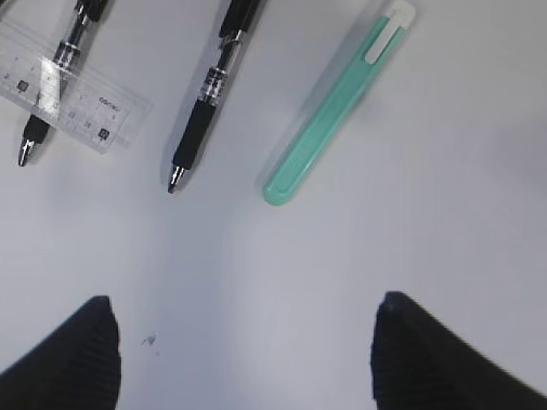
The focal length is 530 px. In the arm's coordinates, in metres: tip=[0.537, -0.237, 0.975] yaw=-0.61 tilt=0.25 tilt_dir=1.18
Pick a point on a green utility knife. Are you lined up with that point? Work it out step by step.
Green utility knife: pixel (337, 101)
Spot straight below the gripper: (253, 184)
Gap right in the picture ≈ 0.046 m
Gap up in the picture ≈ 0.046 m
Picture right, in the arm's axes = (cos(yaw), sin(yaw)) = (cos(-0.61), sin(-0.61)) = (0.820, -0.573)
Picture up, in the arm's axes = (-sin(yaw), cos(yaw)) = (0.573, 0.820)
Move = gap right * picture right + gap up * picture up = 0.046 * (0.820, -0.573) + 0.046 * (0.573, 0.820) = (0.064, 0.011) m
Target = tip + move = (0.537, -0.237) + (0.064, 0.011) = (0.601, -0.226) m
Distance to move = sqrt(0.064^2 + 0.011^2) = 0.065 m
Lined up (within 0.02 m)? 0.065 >= 0.02, so no
